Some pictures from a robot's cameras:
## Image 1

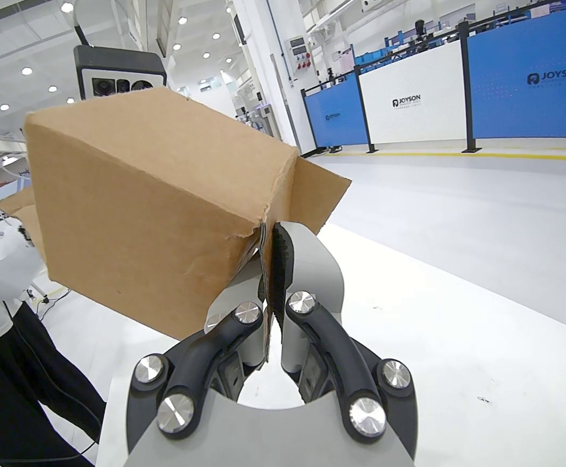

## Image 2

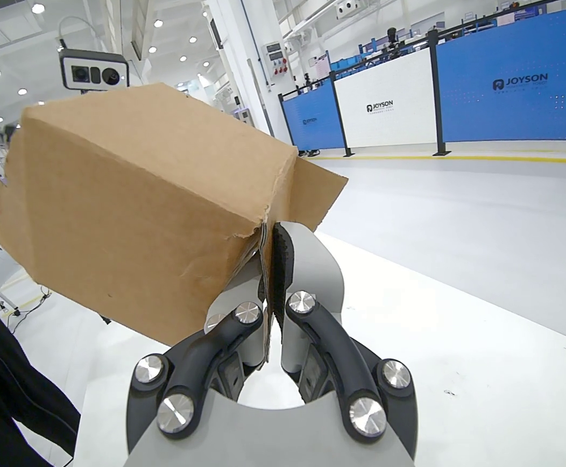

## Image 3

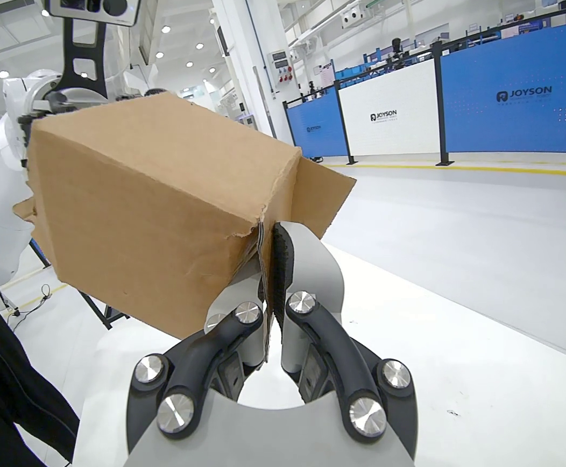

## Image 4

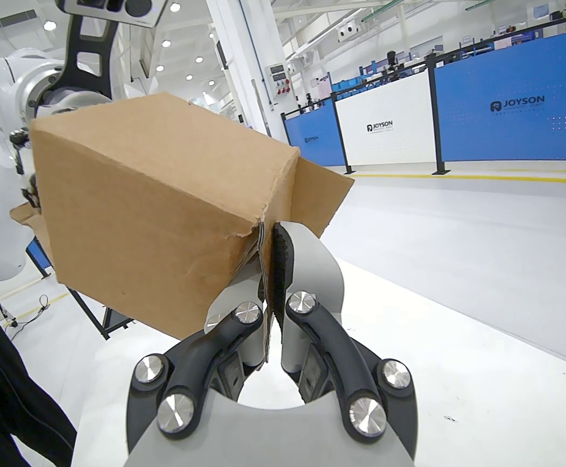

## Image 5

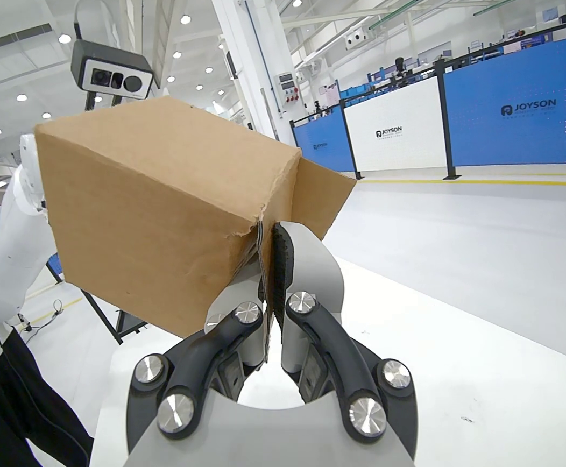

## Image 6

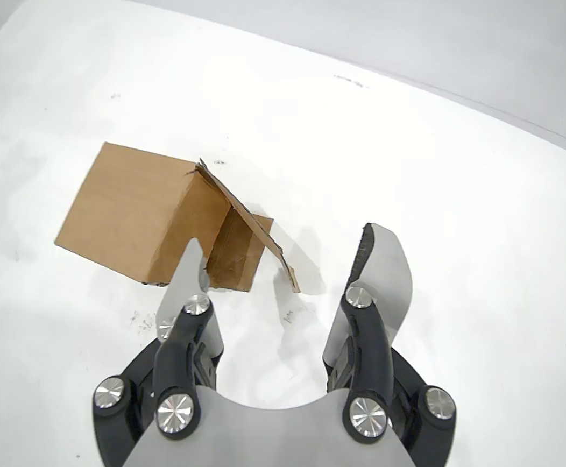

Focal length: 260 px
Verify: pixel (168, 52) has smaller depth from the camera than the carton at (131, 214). No
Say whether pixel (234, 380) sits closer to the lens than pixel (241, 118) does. Yes
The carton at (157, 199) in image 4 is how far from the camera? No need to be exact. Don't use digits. Nine centimetres
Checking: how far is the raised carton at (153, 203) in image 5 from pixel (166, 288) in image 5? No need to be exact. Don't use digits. Four centimetres
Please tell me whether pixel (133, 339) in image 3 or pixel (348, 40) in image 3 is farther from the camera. Pixel (348, 40) in image 3
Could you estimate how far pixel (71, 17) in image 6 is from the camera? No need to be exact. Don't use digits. Thirty-seven centimetres
